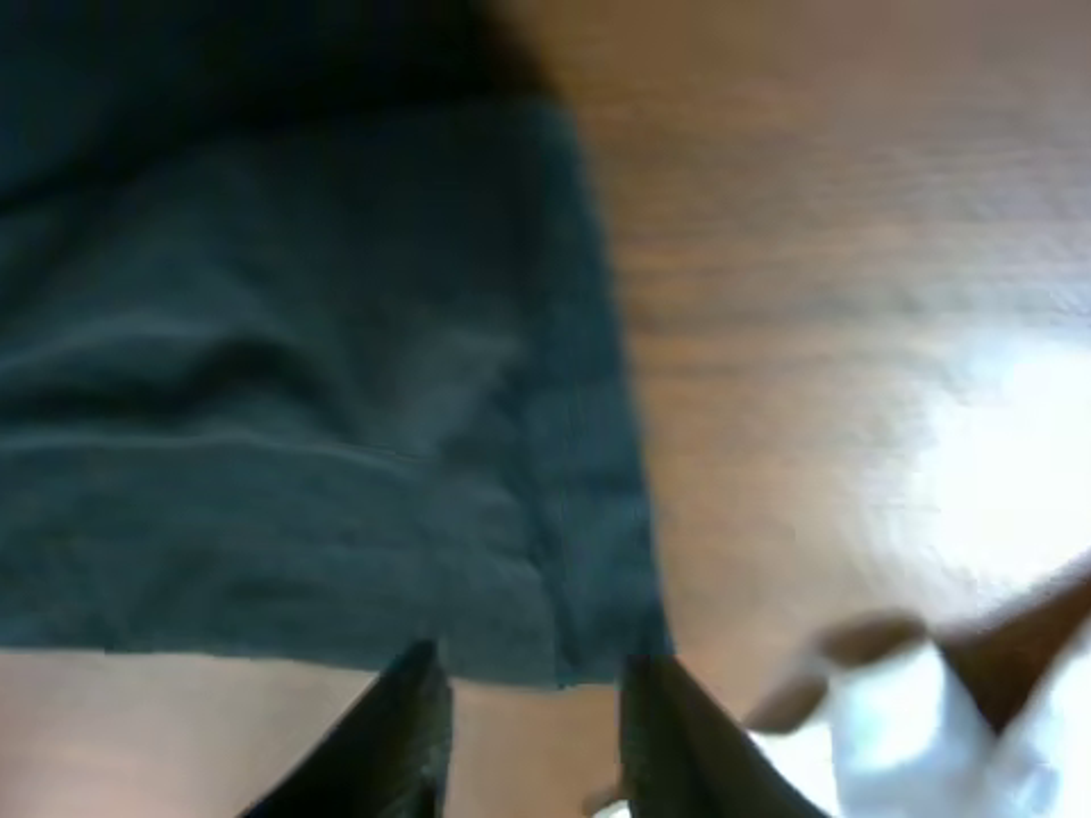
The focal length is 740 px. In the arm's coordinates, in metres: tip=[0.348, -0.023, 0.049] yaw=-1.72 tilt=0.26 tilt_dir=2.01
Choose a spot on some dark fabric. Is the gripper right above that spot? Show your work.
Dark fabric: at (226, 416)
Going straight down, the gripper lands at: (601, 428)
Gap right in the picture: about -0.082 m
Gap up in the picture: about -0.008 m
Picture right, in the arm's axes = (cos(yaw), sin(yaw)) = (cos(-1.72), sin(-1.72)) = (-0.149, -0.989)
Picture up, in the arm's axes = (-sin(yaw), cos(yaw)) = (0.989, -0.149)
Move = gap right * picture right + gap up * picture up = -0.082 * (-0.149, -0.989) + (-0.008) * (0.989, -0.149) = (0.004, 0.082) m
Target = tip + move = (0.348, -0.023) + (0.004, 0.082) = (0.352, 0.059) m
Length of the move = sqrt(0.004^2 + 0.082^2) = 0.082 m
Lined up (within 0.02 m)? 0.082 >= 0.02, so no
